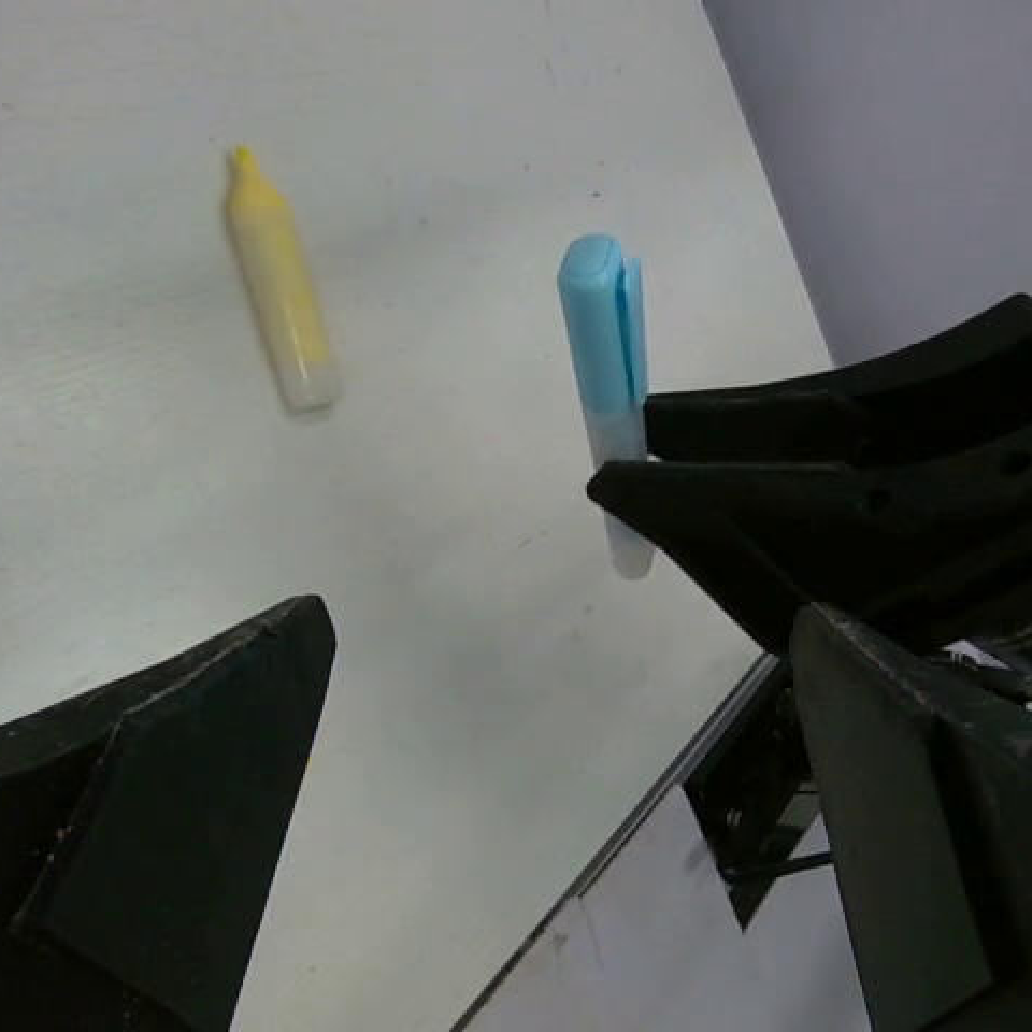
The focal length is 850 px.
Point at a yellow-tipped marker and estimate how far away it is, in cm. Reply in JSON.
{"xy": [256, 209], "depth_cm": 32.3}
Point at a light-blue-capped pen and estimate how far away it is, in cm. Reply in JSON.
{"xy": [596, 280], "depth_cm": 19.9}
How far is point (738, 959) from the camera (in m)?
0.50
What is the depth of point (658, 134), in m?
0.53
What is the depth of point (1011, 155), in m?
0.56
